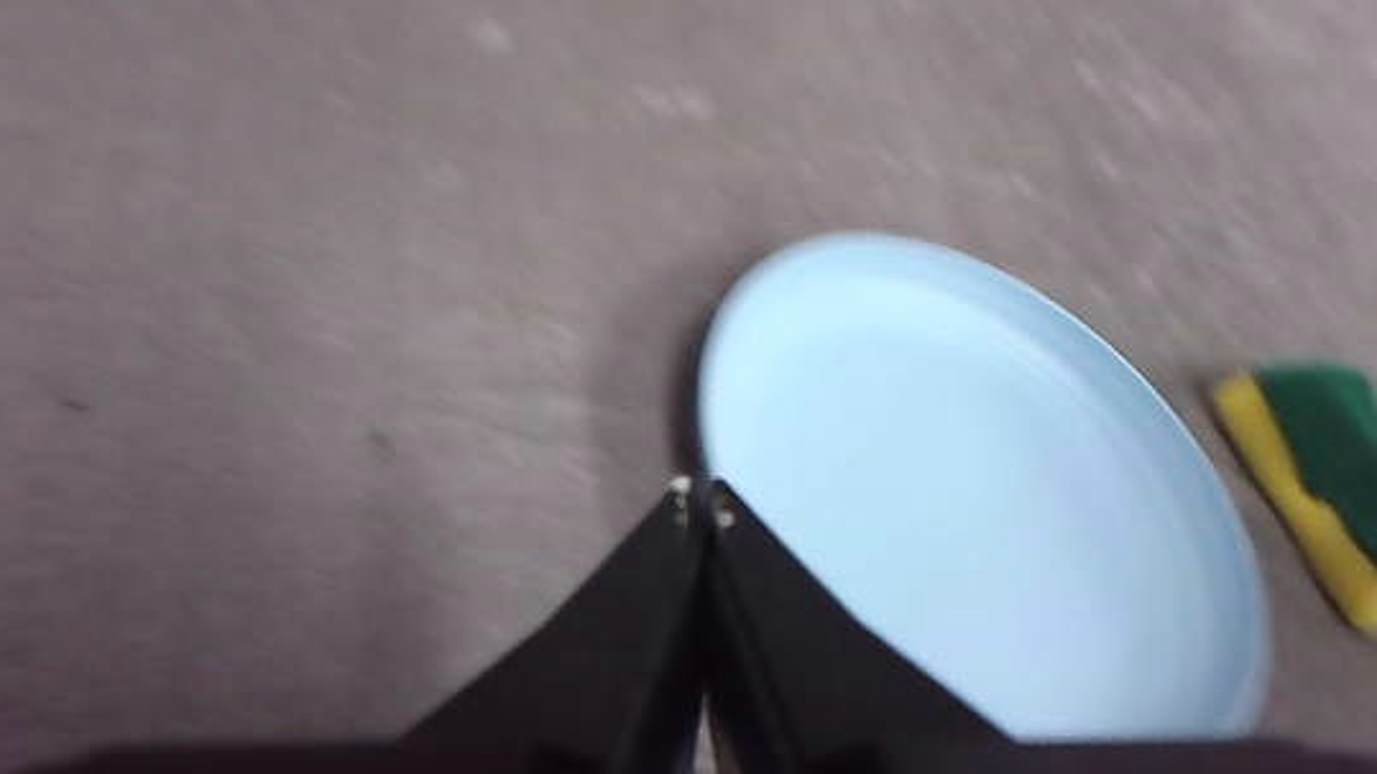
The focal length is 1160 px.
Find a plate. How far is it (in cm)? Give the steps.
Location: (989, 486)
Endpoints: (738, 282), (1257, 704)
Span in the image = √((1257 - 738)² + (704 - 282)²) = 669 px
True span ≈ 20.8 cm
Distance from the camera = focal length × true span / span in the image = 1160 × 20.8 / 669 = 36.1 cm
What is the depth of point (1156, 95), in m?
0.675
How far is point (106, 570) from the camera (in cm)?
26.3
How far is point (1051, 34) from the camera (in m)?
0.673
